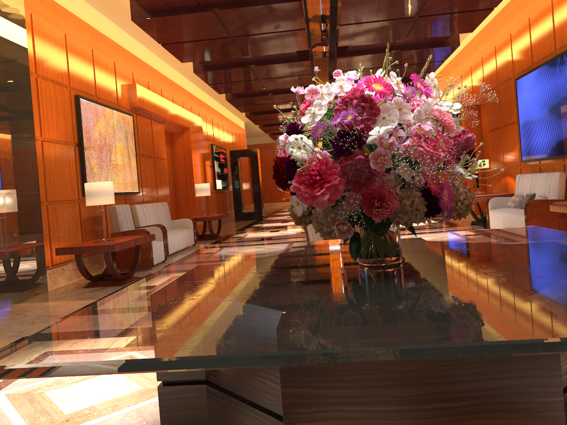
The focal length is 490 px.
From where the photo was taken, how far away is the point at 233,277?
1.54 meters

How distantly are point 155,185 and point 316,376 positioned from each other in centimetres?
951

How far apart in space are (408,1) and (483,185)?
22.2 ft

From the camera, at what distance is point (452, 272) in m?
1.34

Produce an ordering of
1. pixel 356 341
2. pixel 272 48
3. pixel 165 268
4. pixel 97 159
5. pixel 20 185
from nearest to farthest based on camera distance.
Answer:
pixel 356 341, pixel 165 268, pixel 20 185, pixel 97 159, pixel 272 48

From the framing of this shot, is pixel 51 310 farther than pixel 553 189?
No

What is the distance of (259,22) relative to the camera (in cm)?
664

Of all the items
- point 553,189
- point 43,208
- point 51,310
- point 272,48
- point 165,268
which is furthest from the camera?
point 272,48

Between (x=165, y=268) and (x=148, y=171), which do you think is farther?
(x=148, y=171)

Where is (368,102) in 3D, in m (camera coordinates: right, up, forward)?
(0.24, 0.25, 1.36)

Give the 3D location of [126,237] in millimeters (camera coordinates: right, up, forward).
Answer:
(-2092, -590, 6539)

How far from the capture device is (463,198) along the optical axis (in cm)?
146

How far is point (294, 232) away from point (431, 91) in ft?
32.4

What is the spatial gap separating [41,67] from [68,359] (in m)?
6.31

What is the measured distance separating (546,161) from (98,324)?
799cm

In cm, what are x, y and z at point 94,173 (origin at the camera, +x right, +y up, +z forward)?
(-282, 29, 731)

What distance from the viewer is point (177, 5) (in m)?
6.06

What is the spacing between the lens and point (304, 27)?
702cm

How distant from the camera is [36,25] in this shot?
20.3ft

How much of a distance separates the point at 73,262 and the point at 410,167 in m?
6.31

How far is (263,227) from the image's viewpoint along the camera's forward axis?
43.7ft

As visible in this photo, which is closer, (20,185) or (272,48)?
(20,185)

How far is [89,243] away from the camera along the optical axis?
5.92 metres
